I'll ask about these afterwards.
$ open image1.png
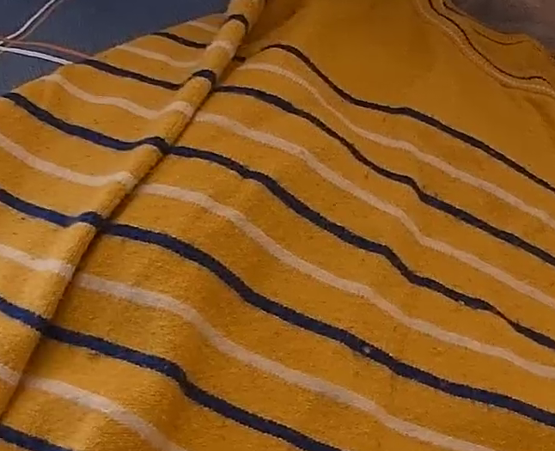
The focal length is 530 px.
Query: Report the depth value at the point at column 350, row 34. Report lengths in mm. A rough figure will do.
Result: I'd say 280 mm.
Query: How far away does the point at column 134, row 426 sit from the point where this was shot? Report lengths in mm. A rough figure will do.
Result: It's about 147 mm away.
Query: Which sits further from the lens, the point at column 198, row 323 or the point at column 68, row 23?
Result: I'd go with the point at column 68, row 23.
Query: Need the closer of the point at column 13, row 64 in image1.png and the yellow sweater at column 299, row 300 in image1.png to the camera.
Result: The yellow sweater at column 299, row 300 in image1.png sits closer.
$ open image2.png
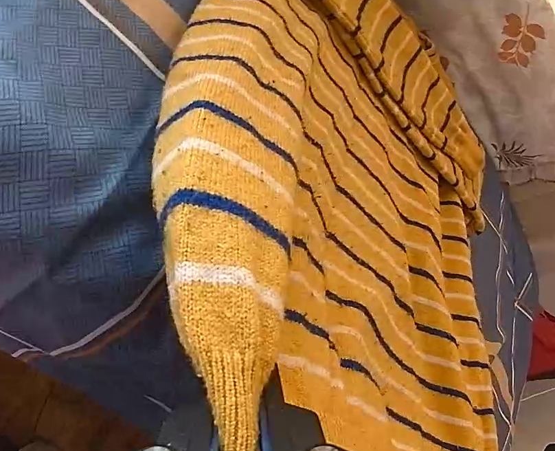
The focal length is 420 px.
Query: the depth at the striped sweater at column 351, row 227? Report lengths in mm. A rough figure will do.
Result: Around 261 mm.
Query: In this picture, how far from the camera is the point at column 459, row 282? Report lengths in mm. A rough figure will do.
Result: Looks like 365 mm.
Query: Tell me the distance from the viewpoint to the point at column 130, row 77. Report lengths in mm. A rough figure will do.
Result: Around 188 mm.
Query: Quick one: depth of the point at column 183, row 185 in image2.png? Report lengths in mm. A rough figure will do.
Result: 120 mm or so.
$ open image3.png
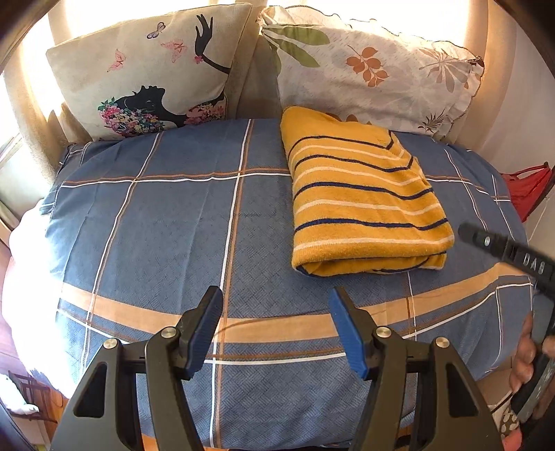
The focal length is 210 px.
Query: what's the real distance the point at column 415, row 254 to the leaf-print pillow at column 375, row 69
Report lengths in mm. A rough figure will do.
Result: Somewhere around 322 mm.
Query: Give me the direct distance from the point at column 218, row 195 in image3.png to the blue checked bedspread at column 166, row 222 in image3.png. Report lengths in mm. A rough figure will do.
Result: Estimated: 78 mm.
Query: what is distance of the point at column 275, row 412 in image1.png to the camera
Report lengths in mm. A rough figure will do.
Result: The depth is 167 mm.
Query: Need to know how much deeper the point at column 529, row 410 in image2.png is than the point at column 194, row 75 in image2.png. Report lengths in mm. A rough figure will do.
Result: Around 692 mm, I think.
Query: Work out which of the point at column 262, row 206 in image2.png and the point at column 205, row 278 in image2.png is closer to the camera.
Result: The point at column 205, row 278 in image2.png, by the look of it.
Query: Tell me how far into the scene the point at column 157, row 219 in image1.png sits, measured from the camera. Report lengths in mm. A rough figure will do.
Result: Close to 182 mm.
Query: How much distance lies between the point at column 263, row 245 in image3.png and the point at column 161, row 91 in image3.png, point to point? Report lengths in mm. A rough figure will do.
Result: Roughly 305 mm in a straight line.
